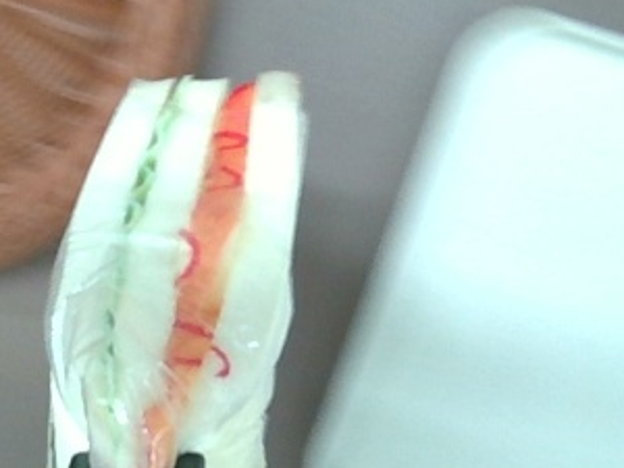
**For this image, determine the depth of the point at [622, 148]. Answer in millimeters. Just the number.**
390

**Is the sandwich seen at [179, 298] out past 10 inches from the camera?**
nope

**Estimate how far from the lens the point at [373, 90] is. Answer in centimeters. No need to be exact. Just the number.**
39

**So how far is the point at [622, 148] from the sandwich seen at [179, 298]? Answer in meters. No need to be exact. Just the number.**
0.28

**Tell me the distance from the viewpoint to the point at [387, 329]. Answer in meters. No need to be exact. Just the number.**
0.41

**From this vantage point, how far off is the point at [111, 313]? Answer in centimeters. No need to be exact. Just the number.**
16

